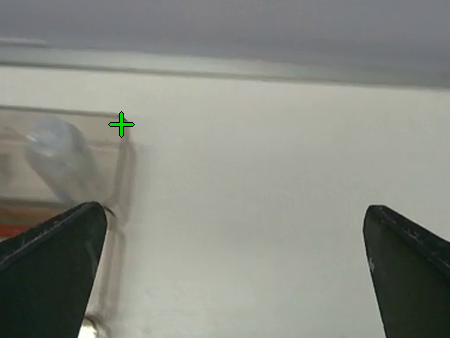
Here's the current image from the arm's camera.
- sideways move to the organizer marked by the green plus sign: left by 12 cm
